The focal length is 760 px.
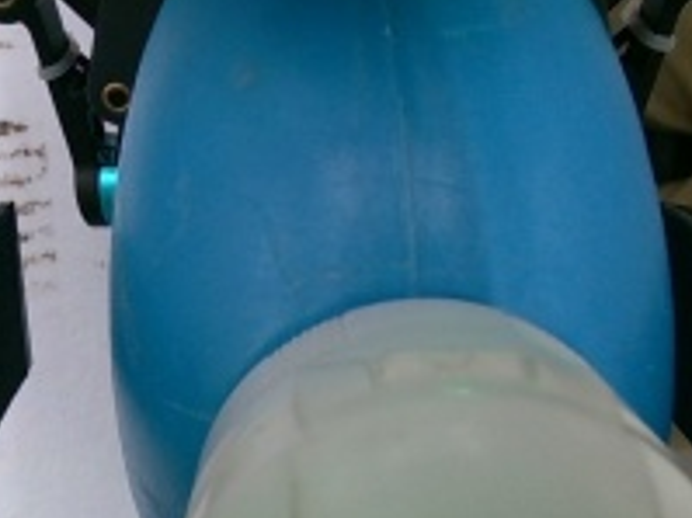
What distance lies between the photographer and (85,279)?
0.30 metres

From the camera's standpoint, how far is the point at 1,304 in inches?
3.68

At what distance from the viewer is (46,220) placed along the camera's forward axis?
11.78 inches

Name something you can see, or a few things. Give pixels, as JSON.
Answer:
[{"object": "bottle", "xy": [394, 158]}, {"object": "white cap", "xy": [446, 502]}]

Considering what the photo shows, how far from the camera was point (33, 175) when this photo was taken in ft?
0.97

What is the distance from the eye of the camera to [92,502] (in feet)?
1.04

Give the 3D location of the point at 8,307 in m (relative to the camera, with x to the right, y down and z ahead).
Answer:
(-0.045, 0.007, 0.096)

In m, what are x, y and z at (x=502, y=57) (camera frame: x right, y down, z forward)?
(0.013, -0.017, 0.064)

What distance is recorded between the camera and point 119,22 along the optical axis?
0.11m

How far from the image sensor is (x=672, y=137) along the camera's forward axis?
20.56 inches

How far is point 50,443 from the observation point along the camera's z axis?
0.31 meters
